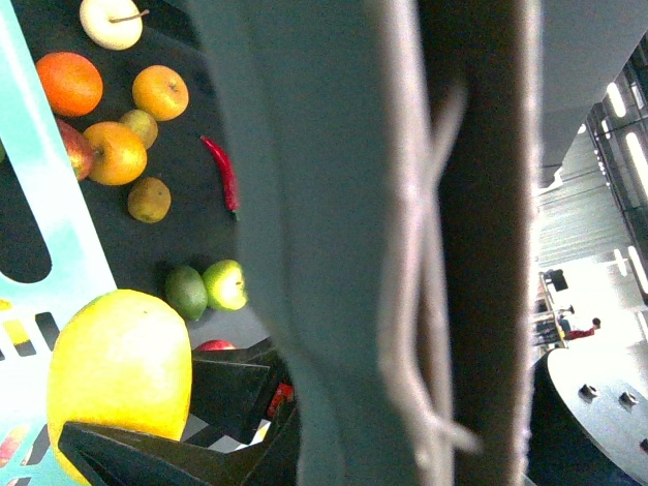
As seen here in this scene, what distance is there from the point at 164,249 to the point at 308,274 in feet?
2.009

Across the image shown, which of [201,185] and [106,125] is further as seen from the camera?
[201,185]

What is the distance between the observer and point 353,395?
6.7 cm

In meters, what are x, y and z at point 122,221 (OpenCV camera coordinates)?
(-0.283, -0.030, 0.575)

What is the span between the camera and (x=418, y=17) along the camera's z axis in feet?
0.183

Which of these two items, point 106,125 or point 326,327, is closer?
point 326,327

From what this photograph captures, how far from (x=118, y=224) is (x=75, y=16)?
0.328m

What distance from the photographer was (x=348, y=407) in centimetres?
6.9

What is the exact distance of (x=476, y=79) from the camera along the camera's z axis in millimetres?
57

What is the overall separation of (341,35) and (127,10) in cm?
70.4

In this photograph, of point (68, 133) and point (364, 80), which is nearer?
point (364, 80)

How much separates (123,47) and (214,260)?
0.358 meters

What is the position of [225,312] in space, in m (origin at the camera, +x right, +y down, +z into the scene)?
(-0.165, 0.117, 0.692)

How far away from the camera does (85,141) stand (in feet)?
1.601

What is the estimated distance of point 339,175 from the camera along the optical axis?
0.054 m

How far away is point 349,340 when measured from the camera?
62mm

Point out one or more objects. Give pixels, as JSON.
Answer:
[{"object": "handle", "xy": [406, 244]}, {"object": "lemon", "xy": [118, 378]}]

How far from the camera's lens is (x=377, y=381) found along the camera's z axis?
0.207ft
